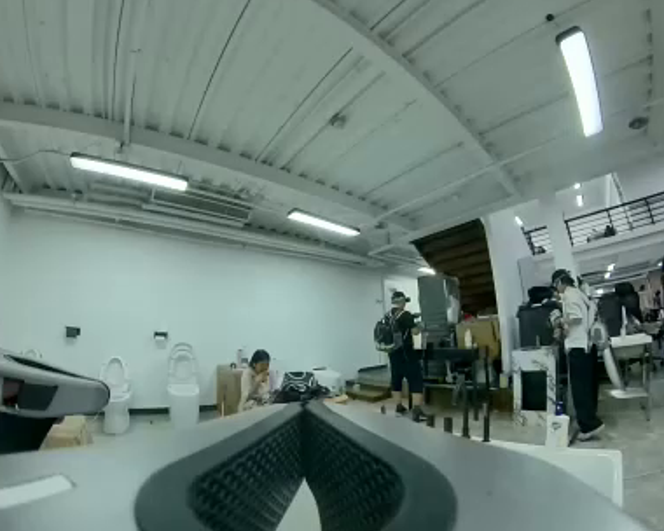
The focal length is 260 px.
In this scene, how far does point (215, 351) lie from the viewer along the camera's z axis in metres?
3.295

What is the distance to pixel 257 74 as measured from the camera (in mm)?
1595

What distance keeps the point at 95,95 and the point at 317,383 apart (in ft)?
10.299

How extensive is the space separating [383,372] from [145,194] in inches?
195.82

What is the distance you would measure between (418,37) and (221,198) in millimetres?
2516

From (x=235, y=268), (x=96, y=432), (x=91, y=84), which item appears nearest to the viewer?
(x=91, y=84)

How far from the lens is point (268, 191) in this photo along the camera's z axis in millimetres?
3130

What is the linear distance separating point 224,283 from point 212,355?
3.358ft

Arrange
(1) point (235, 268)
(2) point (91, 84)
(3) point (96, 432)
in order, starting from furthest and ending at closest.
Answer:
(1) point (235, 268) → (3) point (96, 432) → (2) point (91, 84)

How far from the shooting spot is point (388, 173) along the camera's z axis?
294.0 cm

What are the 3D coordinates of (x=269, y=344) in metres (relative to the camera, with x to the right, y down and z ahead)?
(-0.932, 1.209, 3.827)

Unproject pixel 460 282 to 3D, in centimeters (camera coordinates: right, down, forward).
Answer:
(235.7, 29.3, 462.7)

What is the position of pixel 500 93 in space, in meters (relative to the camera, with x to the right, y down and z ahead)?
(1.373, -1.380, 1.743)

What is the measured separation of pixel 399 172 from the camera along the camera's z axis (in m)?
2.896

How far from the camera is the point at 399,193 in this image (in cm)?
335.5

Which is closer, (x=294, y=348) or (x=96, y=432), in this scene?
(x=96, y=432)

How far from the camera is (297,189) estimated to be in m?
2.820

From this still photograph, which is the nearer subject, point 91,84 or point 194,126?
point 91,84

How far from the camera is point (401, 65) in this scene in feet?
4.719

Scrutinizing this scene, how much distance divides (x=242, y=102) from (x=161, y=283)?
97.56 inches

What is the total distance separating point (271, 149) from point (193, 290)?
2.153 meters

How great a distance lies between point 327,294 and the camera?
15.503ft

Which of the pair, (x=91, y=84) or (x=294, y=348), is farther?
(x=294, y=348)
